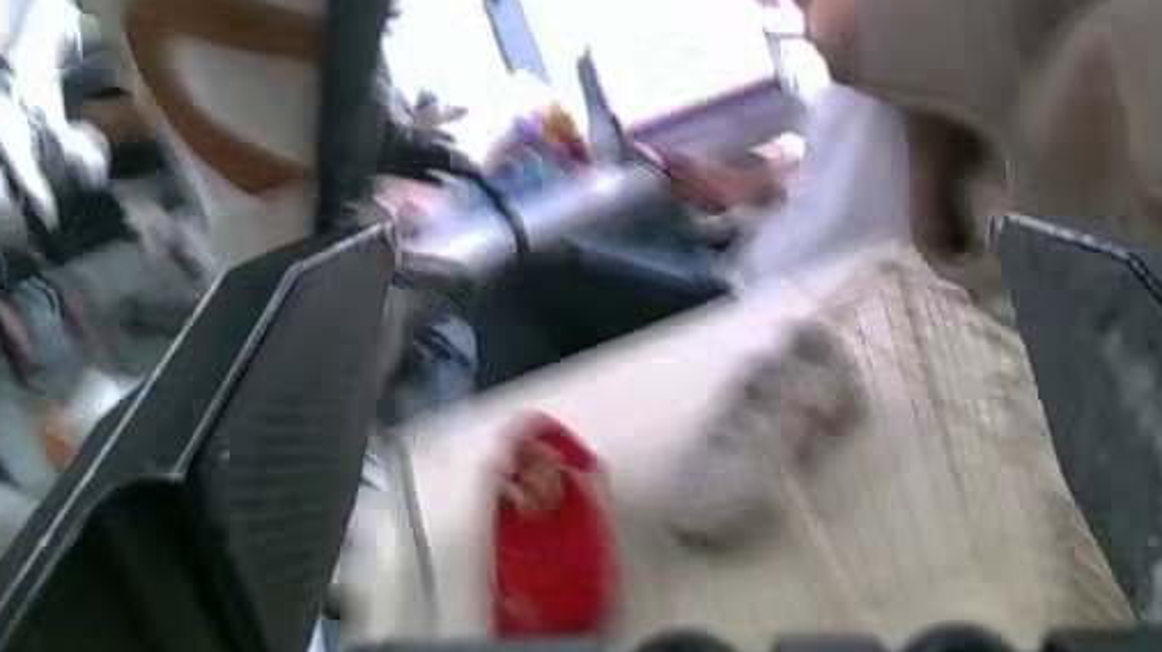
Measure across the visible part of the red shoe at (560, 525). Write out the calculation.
Real size ≈ 6.6 cm
Endpoints: (494, 525), (609, 525)
Size in the image = 609 − 494 = 115 px
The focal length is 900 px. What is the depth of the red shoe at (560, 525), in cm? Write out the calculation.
Distance = focal length × real size / size in the image = 900 × 6.6 / 115 = 51.7 cm
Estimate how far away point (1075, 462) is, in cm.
8.7
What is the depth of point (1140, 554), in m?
0.07
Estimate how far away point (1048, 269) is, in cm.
9.4
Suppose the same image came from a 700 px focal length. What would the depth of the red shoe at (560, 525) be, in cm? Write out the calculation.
Distance = focal length × real size / size in the image = 700 × 6.6 / 115 = 40.2 cm
